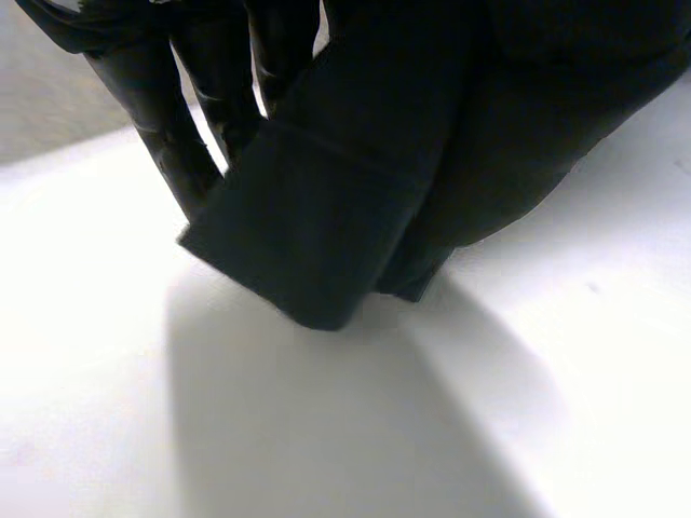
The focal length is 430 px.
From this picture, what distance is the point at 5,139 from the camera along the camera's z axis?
0.553 m

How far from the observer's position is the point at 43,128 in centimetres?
56.2

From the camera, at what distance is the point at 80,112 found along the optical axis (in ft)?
1.863

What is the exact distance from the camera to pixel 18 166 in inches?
21.22

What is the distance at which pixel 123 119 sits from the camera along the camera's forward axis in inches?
23.11

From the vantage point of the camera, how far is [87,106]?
1.862ft

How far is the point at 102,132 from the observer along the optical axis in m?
0.586

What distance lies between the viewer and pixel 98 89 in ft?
1.847

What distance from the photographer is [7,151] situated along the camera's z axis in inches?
22.05
